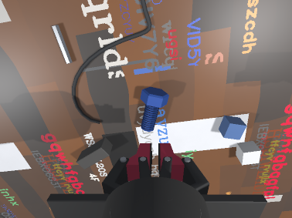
More than 10 cm between the camera and the bolt at column 151, row 111?
Answer:
yes
The cube at column 232, row 127 from the block at column 94, row 153, distance (cm)?
Answer:
Estimated: 20.1 cm.
Identify whichever of the surface at column 33, row 16 and the block at column 94, row 153 lies farther from the camera.
Answer:
The block at column 94, row 153 is more distant.
Which lies at the greater depth: the surface at column 216, row 13 or the surface at column 46, row 98?
Answer:
The surface at column 46, row 98, by depth.
Has the cube at column 232, row 127 got more than 45 cm of space between it and the camera?
Answer:
no
